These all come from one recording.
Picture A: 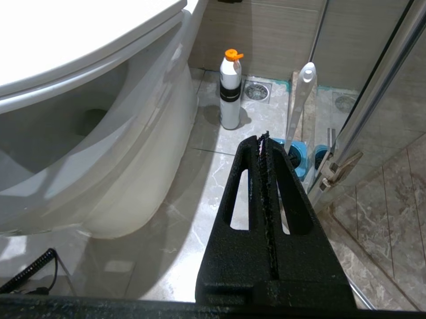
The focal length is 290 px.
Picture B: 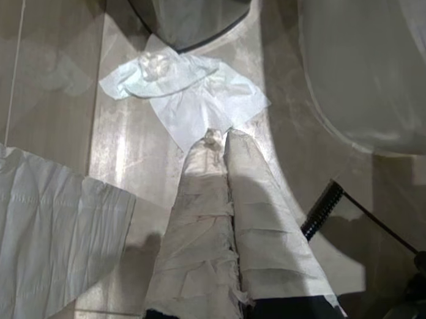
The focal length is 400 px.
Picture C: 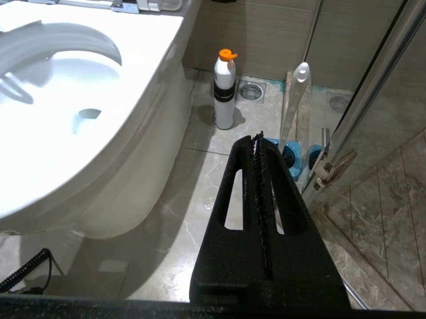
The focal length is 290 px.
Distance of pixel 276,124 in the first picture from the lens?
94.4 centimetres, roughly.
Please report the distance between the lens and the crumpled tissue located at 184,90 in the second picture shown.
I'd say 66.8 centimetres.
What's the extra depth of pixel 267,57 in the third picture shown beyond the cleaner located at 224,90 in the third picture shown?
Roughly 20.5 centimetres.
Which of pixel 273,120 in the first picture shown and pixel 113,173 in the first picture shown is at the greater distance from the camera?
Pixel 273,120 in the first picture shown is further.
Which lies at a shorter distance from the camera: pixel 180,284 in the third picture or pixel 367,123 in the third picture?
Pixel 367,123 in the third picture is closest.
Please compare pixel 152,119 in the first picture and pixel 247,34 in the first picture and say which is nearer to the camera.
Pixel 152,119 in the first picture, I think.
